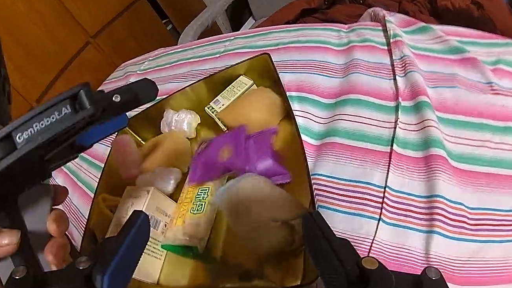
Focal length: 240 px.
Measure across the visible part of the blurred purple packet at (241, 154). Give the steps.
Real size: about 8.6 cm
Edges: (194, 154), (278, 155)
Size in the image = sqrt((278 - 194)^2 + (155 - 154)^2) = 84 px
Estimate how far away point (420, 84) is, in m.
0.197
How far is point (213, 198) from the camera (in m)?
0.231
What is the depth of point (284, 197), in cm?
18.0
